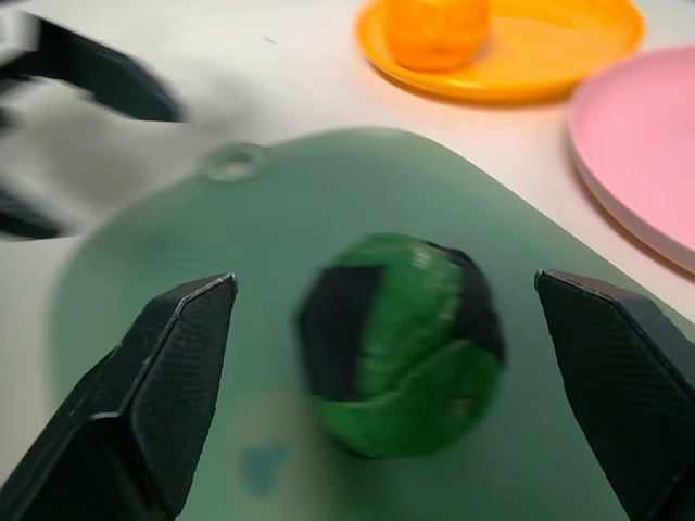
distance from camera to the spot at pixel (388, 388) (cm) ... 10
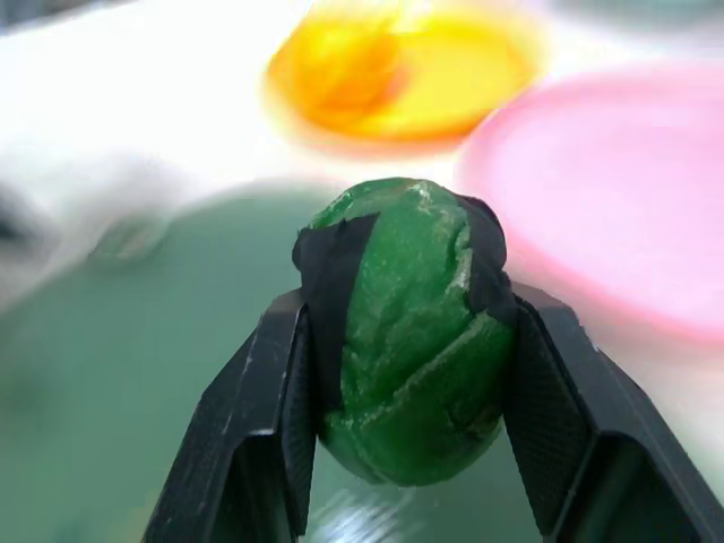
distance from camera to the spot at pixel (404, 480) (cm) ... 7
